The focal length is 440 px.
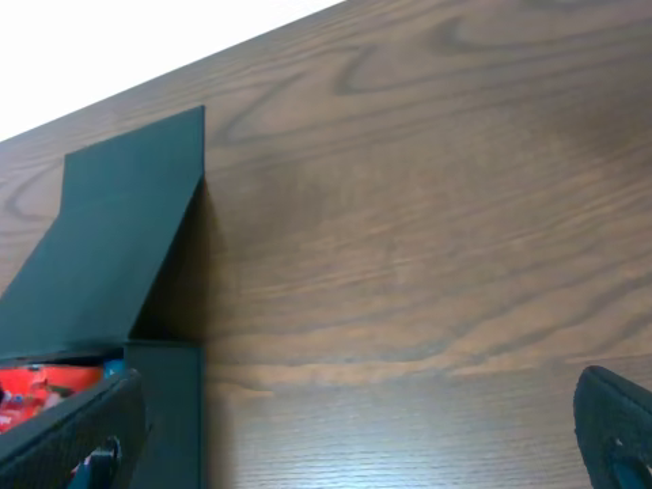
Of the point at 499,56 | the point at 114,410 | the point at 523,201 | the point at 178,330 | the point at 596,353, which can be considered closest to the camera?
the point at 114,410

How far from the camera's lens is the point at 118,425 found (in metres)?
0.091

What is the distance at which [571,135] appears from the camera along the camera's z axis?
0.302 meters

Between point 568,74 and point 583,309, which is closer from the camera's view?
point 583,309

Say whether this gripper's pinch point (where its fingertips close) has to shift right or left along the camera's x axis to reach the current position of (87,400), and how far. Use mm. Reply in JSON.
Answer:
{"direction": "left", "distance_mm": 50}

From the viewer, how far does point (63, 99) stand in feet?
1.825

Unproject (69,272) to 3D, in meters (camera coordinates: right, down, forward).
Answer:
(-0.234, 0.026, 0.418)

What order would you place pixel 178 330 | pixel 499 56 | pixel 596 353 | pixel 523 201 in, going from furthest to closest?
1. pixel 178 330
2. pixel 499 56
3. pixel 523 201
4. pixel 596 353

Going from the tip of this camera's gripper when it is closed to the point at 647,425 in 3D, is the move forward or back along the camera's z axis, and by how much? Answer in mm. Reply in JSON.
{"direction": "back", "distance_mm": 28}

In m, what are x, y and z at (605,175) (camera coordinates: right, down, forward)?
(0.190, -0.047, 0.286)

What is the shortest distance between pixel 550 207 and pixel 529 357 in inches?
4.12

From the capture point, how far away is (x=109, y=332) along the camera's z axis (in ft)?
1.101

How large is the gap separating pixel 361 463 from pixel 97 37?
48.9cm

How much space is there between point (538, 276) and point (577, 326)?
40 mm

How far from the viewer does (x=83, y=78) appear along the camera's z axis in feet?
1.736

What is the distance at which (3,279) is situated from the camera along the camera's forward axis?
0.534m

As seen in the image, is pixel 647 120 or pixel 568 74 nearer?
pixel 647 120

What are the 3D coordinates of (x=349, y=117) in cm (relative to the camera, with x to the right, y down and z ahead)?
(2.2, -11.1, 38.4)

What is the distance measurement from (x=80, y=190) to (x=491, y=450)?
1.601ft

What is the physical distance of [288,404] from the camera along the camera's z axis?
1.138ft

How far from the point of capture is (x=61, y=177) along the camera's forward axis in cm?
53.4

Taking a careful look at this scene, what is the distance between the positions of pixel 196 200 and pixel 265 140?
0.295ft

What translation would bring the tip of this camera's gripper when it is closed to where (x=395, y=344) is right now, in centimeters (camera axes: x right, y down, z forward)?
(4.6, 3.9, 22.7)

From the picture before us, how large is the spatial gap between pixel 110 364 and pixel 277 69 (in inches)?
11.82

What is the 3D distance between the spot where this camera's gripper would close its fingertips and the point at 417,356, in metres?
0.231

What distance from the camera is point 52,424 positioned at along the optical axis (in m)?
0.075

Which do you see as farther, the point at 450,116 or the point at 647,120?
the point at 450,116
